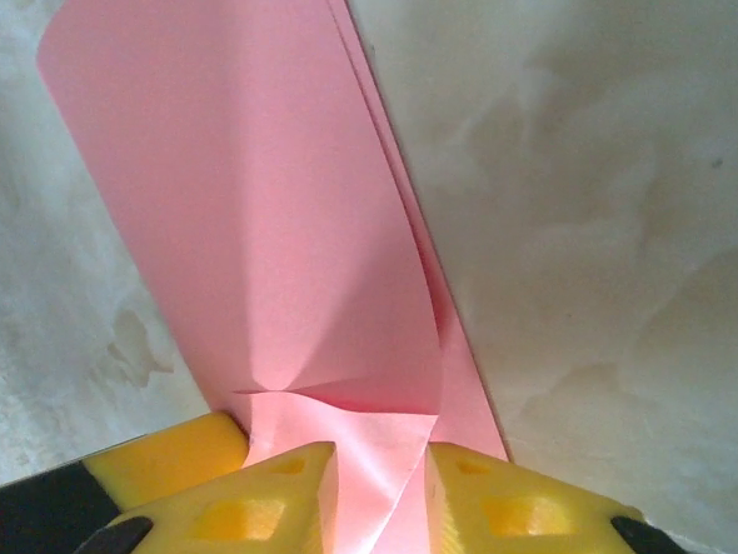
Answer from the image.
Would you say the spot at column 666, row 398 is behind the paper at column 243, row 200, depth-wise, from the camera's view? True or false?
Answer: false
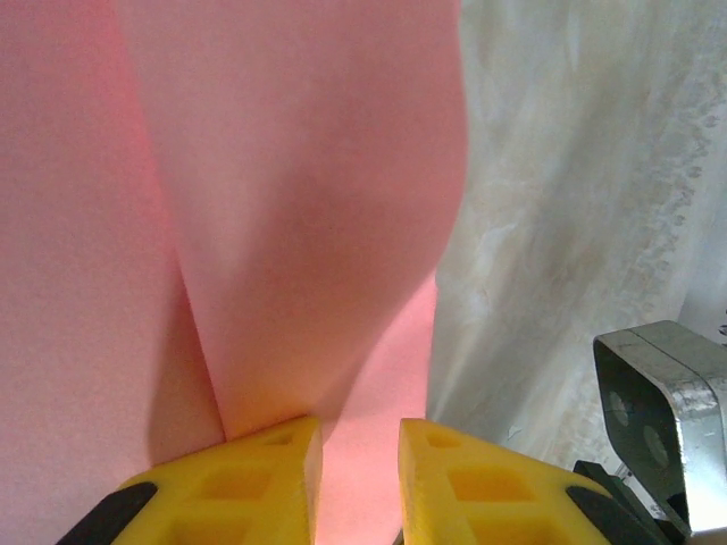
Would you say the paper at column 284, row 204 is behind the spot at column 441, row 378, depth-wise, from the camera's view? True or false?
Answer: false
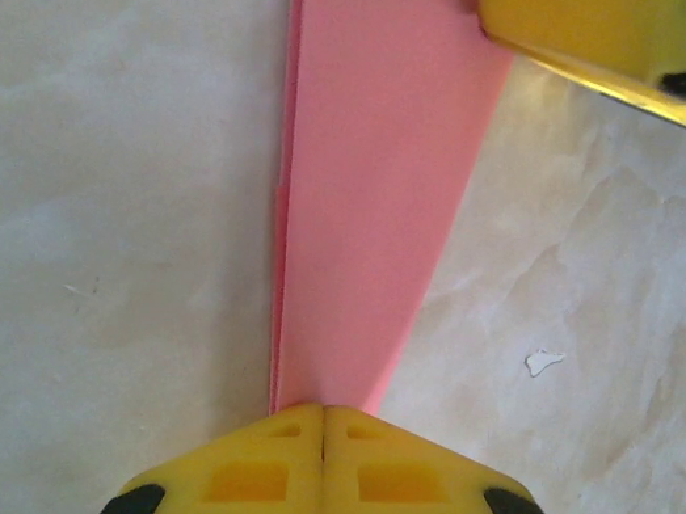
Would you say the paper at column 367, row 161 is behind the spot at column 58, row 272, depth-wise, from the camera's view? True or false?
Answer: true
